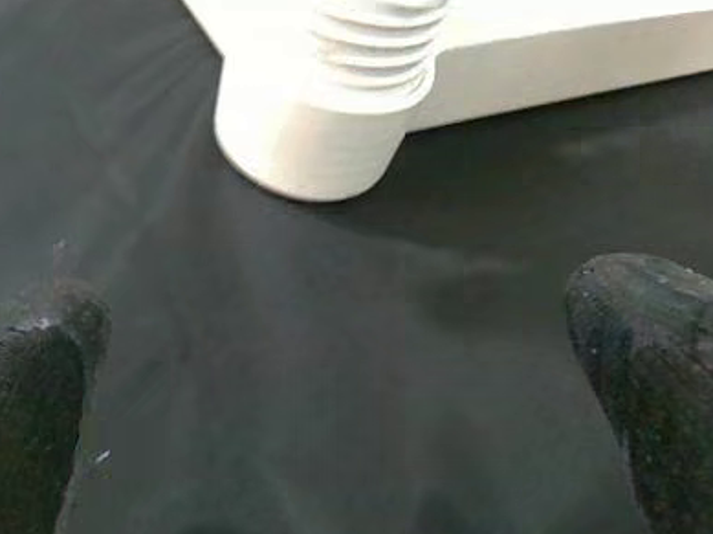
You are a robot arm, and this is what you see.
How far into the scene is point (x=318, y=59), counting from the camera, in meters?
0.172 meters
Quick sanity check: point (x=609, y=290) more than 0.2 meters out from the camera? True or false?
False
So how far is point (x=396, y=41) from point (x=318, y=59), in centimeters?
2.0 centimeters
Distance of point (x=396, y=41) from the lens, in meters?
0.162 meters
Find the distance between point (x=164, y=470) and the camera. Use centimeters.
14.4 centimeters
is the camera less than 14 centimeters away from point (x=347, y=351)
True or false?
False
